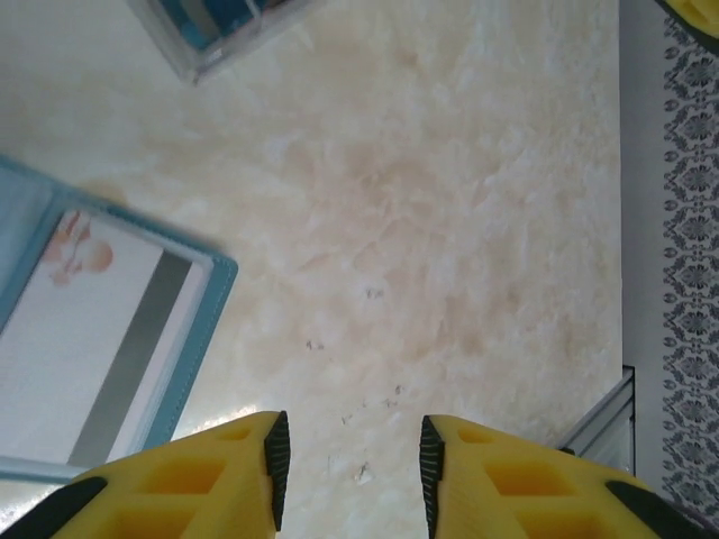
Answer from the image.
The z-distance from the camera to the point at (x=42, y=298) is 6.0 in.
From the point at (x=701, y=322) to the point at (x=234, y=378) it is 23.2 in.
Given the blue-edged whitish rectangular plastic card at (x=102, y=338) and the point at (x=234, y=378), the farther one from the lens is the point at (x=234, y=378).
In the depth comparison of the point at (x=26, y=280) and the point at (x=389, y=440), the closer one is the point at (x=26, y=280).
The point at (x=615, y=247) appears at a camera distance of 21.5 in.
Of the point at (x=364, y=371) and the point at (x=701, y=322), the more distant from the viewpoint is the point at (x=701, y=322).
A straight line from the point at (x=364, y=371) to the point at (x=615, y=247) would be 17.0 in long.
